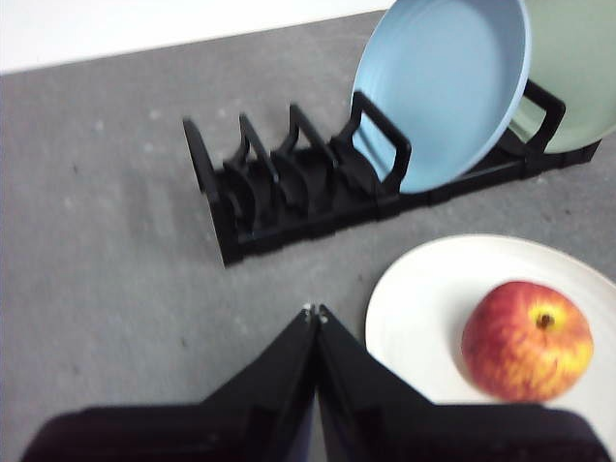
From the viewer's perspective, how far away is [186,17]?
67.2 centimetres

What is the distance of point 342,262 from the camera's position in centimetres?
37.8

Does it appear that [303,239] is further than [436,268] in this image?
Yes

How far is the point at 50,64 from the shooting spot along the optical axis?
64.5cm

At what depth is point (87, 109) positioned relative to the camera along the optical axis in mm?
555

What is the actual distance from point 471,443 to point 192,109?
55.9cm

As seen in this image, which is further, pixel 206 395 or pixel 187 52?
pixel 187 52

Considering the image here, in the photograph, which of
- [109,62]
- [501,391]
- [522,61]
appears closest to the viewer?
[501,391]

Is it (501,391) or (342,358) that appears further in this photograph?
(501,391)

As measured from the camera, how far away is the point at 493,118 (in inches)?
13.60

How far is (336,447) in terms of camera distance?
0.091 m

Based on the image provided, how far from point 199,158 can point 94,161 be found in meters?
0.188

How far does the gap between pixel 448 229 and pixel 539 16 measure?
25.8cm

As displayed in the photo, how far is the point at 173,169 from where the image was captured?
471 mm

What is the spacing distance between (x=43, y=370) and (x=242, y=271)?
0.512 ft

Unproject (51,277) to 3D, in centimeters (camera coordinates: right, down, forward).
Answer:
(-21.1, 3.8, 36.9)

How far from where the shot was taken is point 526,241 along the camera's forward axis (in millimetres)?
362

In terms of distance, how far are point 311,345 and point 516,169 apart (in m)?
0.401

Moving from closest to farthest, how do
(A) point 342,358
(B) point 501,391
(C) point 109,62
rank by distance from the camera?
(A) point 342,358, (B) point 501,391, (C) point 109,62

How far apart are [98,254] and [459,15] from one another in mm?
381

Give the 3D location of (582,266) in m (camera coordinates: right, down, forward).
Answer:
(0.214, 0.028, 0.341)

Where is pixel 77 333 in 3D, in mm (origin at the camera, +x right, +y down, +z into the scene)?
(-171, 76, 331)

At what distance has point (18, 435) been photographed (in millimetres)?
279
